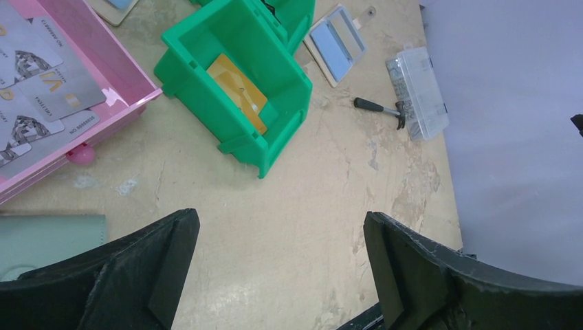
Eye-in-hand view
Prompt: I need the actual distance from pixel (x=291, y=108) to pixel (x=202, y=71), not the on-screen one. (in mm)
Response: 156 mm

Prompt: Range to pixel (x=84, y=158)? (in mm)
Response: 245 mm

Prompt: Of the two, pixel (x=267, y=299) and pixel (x=202, y=71), which is closest to the camera?
Response: pixel (x=202, y=71)

